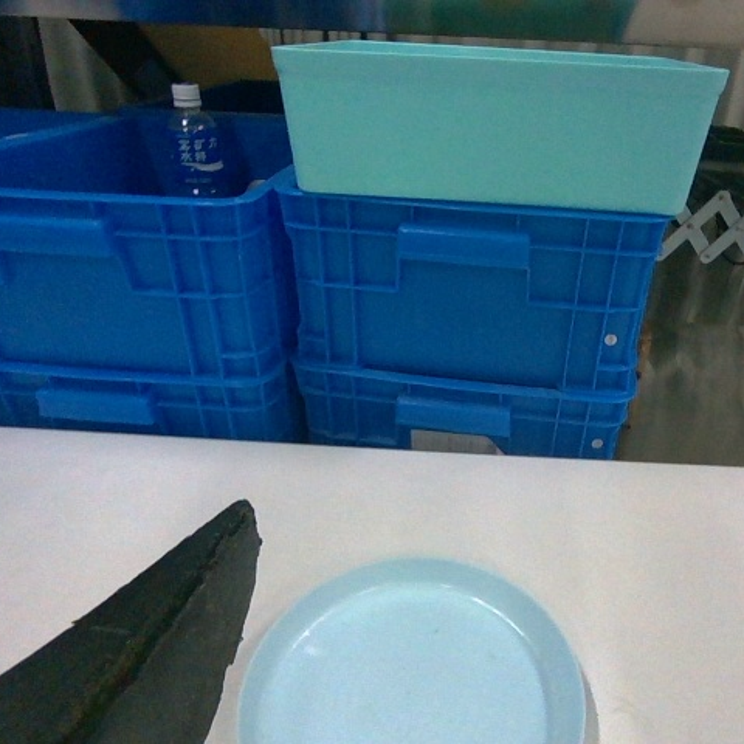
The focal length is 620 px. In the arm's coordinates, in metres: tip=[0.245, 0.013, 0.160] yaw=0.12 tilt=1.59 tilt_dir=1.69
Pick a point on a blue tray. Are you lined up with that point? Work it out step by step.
Blue tray: at (414, 659)
Spot straight below the gripper: below the image
Error right in the image ≈ -0.030 m
Error up in the image ≈ 0.166 m
Image right, in the arm's axes = (cos(yaw), sin(yaw)) = (cos(0.12), sin(0.12)) = (0.993, 0.120)
Image up, in the arm's axes = (-sin(yaw), cos(yaw)) = (-0.120, 0.993)
Move = error right × image right + error up × image up = -0.030 × (0.993, 0.120) + 0.166 × (-0.120, 0.993) = (-0.050, 0.161) m
Goal = tip + move = (0.245, 0.013) + (-0.050, 0.161) = (0.195, 0.174) m
Length of the move = √((-0.050)² + 0.161²) = 0.169 m
Lined up (within 0.02 m)? 0.169 ≥ 0.02, so no
